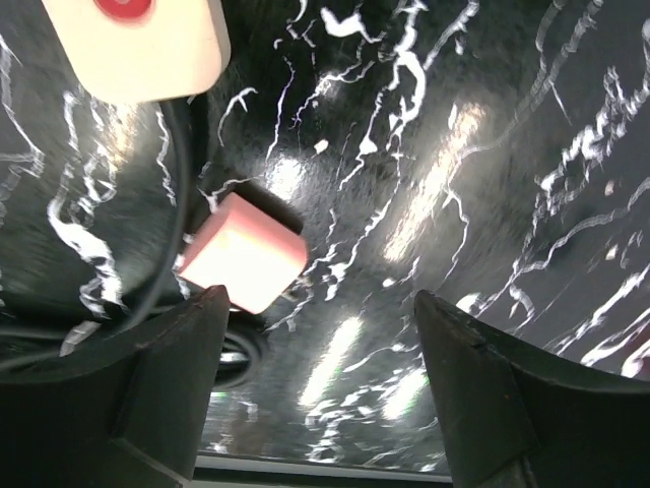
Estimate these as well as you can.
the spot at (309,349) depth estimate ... 25.1 cm.
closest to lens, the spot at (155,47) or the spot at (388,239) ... The spot at (155,47).
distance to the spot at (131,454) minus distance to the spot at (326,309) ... -15.5 cm.
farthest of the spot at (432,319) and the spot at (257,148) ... The spot at (257,148).
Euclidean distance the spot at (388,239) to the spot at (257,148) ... 8.2 cm.
